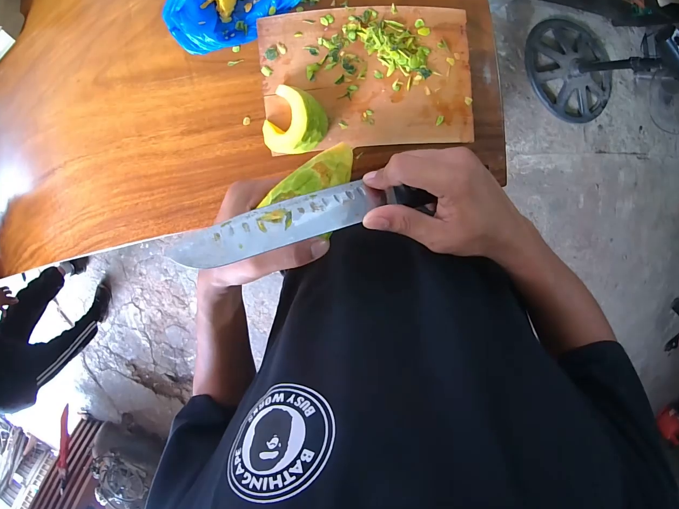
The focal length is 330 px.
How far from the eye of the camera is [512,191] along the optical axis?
1.343 m

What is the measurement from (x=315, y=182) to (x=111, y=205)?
24.54 inches

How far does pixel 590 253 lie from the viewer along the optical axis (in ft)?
4.761

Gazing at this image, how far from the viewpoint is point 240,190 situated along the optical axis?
264mm

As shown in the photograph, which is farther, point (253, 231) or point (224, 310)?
point (224, 310)

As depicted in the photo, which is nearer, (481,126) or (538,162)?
(481,126)

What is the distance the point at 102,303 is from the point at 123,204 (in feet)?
4.984

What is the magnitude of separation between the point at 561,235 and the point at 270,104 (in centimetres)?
155.1

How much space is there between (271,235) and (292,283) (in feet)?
0.435

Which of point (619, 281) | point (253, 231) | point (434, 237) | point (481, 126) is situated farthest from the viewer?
point (619, 281)

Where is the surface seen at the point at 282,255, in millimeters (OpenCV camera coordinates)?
(-43, 1, 252)

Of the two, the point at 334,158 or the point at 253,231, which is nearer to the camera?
the point at 253,231

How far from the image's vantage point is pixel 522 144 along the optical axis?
126.4 cm

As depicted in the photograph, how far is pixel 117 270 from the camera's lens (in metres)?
1.632

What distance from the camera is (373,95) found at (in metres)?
0.513

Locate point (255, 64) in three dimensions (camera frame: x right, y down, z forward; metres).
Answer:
(-0.151, -0.337, 0.508)

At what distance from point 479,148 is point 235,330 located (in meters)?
0.510

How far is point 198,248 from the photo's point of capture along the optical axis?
0.678ft

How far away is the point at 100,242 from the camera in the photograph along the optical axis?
653mm

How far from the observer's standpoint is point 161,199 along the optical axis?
24.23 inches

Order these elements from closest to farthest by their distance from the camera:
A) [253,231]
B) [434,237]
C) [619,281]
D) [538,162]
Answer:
[253,231]
[434,237]
[538,162]
[619,281]

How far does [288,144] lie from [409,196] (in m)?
0.302

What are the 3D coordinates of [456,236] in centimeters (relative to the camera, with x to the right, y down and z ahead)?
(8.8, -1.4, 24.2)
